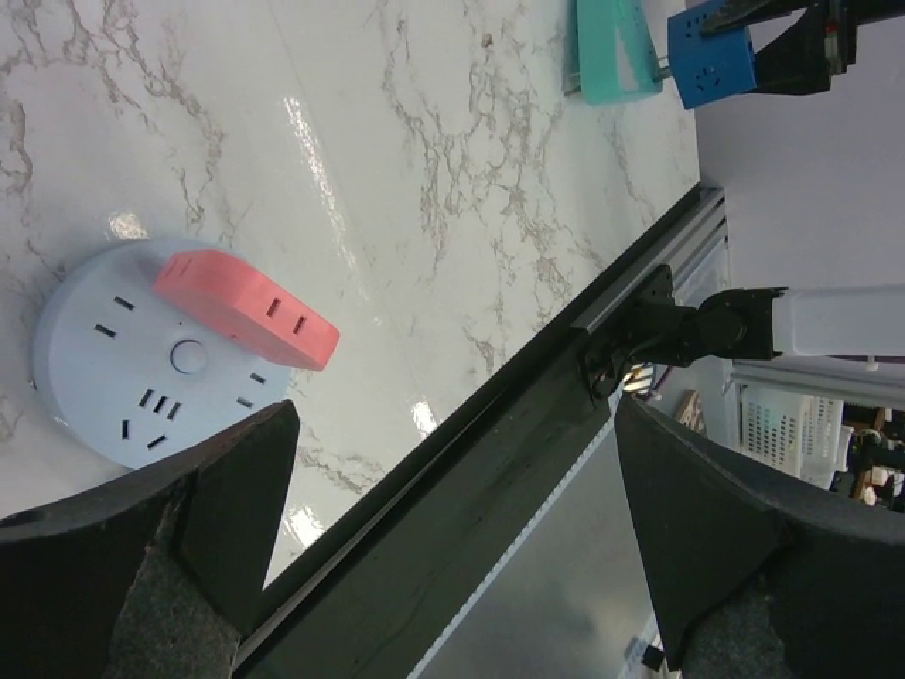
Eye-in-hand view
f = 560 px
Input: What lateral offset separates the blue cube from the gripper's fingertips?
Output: Around 8.3 inches to the right.
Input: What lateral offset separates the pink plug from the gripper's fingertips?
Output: Around 3.2 inches to the left.
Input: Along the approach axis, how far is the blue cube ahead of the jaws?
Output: 15.2 inches forward.
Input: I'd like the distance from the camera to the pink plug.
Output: Somewhere near 7.5 inches.
